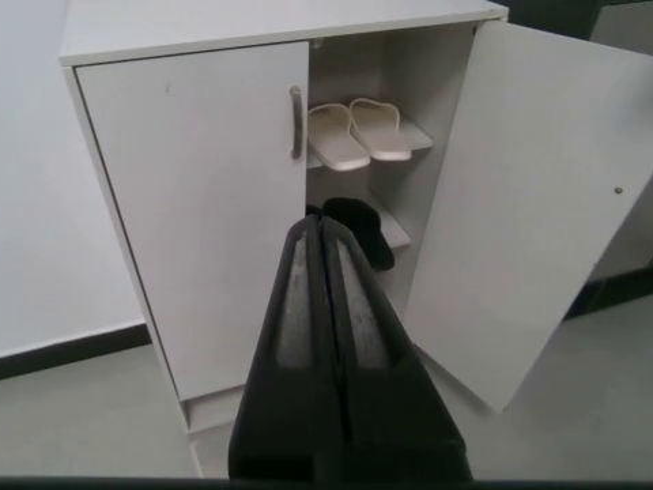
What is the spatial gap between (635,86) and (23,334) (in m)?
0.939

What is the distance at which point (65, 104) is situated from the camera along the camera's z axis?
0.563 metres

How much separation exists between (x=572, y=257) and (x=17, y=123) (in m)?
0.692

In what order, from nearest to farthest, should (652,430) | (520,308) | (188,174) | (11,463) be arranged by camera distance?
(188,174)
(520,308)
(11,463)
(652,430)

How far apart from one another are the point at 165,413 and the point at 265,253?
17.51 inches

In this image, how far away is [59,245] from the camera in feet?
2.255

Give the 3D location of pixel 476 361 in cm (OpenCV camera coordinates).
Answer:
(21.9, 17.1, 67.9)

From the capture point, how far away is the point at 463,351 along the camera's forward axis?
0.696 metres

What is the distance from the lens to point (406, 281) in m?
0.780

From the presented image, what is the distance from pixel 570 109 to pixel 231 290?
0.411 meters

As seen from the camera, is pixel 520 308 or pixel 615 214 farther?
pixel 520 308

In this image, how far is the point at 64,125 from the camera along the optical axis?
579 mm

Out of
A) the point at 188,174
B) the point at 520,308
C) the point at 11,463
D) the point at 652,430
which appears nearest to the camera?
the point at 188,174

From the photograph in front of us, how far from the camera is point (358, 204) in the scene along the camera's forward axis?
74.3 centimetres

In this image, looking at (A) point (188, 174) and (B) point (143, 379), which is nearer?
(A) point (188, 174)

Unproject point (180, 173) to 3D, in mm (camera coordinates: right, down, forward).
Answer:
(-143, -70, 429)

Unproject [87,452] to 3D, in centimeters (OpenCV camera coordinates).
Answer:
(-41.0, 35.8, 72.9)

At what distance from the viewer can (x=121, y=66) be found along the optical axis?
34.8 centimetres

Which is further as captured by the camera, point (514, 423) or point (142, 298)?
point (514, 423)

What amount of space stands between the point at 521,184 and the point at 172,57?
1.262 ft

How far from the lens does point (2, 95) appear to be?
53.0 cm

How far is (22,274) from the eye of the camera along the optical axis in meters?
0.694

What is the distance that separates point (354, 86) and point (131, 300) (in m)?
0.551
